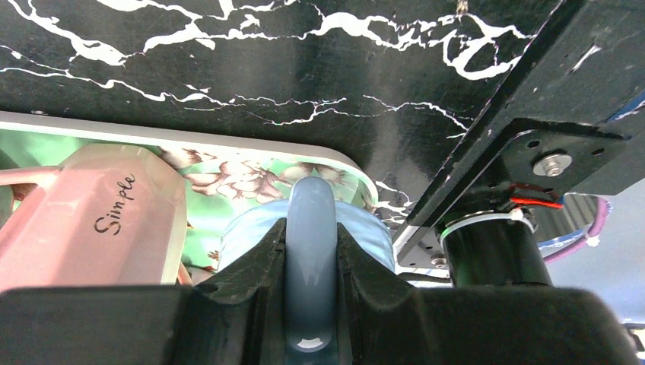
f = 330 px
I want to know how far the spot at pixel x=349, y=110 is from the camera. ~0.169 m
I want to know how far the spot at pixel x=352, y=189 is from the camera. ~0.221 m
I want to know how far the spot at pixel x=261, y=89 is from the camera. ~0.159 m
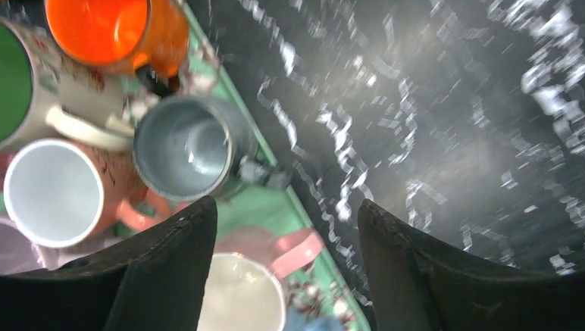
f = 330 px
I want to know how far the spot at pixel x=423, y=98 is from the camera. ~0.315 m
I want to know how far the spot at pixel x=411, y=185 is from the camera. ~0.323 m
I want to know how far the spot at pixel x=538, y=262 is from the camera. ~0.317 m
